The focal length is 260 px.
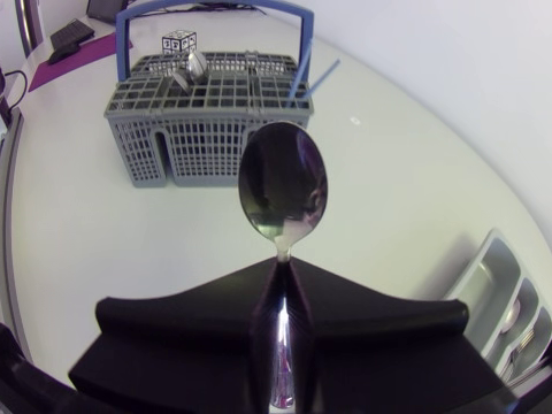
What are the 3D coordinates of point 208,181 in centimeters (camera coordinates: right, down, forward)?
(-8.4, -3.2, 31.7)

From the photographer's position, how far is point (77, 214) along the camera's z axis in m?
0.272

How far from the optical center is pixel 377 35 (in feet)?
1.865

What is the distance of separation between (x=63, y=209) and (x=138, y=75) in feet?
0.675

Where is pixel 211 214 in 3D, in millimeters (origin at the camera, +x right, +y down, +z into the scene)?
(-77, 9, 304)

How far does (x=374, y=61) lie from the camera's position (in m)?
0.627

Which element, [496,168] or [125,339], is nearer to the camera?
[125,339]

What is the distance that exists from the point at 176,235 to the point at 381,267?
0.243 meters

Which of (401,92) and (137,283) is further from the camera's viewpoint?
(401,92)

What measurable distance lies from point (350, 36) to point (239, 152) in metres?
0.629

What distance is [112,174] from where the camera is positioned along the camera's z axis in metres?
0.316

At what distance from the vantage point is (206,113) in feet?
0.752

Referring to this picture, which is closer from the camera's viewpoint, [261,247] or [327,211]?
[261,247]

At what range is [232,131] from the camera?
25.8 centimetres

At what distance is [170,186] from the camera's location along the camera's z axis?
318 mm

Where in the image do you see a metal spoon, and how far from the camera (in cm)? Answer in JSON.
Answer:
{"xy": [282, 189], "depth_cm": 9.0}

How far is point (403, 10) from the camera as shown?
467 millimetres

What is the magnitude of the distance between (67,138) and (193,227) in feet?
1.029
